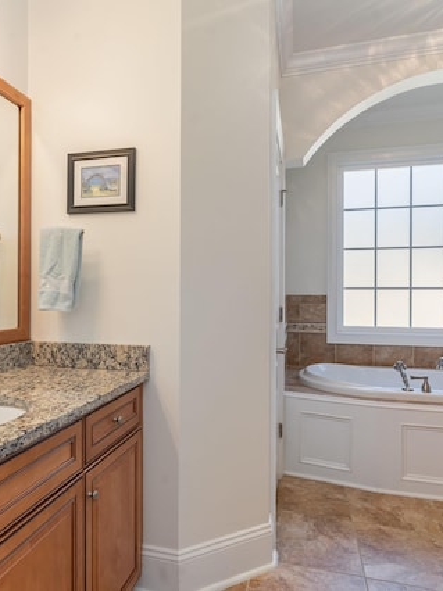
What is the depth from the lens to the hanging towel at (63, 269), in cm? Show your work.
Edge pixels: (62, 226), (56, 311)
Physical span across the line of sight ≈ 34.3 cm
Apparent span = sqrt((62 - 56)^2 + (311 - 226)^2) = 85 px
Focal length ≈ 400 px
Depth = focal length * physical span / apparent span = 400 * 34.3 / 85 = 161.4 cm
